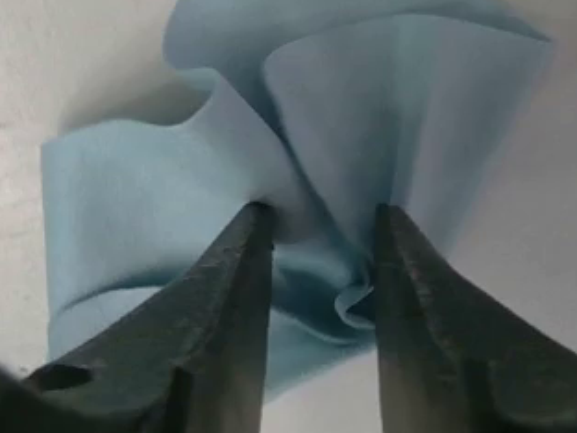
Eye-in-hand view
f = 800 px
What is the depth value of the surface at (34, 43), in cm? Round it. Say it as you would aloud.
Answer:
Fifteen centimetres.
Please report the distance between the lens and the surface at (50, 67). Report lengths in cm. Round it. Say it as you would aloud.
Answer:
Fifteen centimetres.
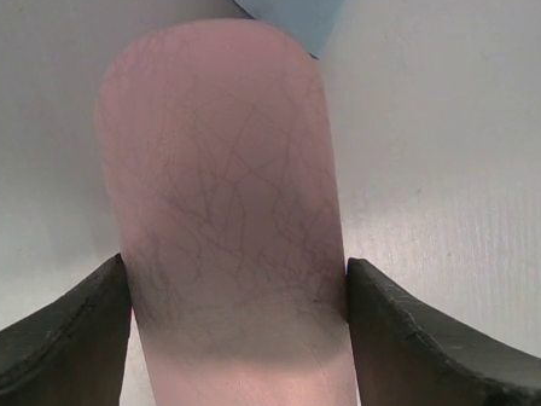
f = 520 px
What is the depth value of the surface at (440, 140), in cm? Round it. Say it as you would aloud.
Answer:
Seventeen centimetres.
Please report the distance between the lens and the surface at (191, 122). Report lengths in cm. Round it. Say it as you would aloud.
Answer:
Thirteen centimetres.
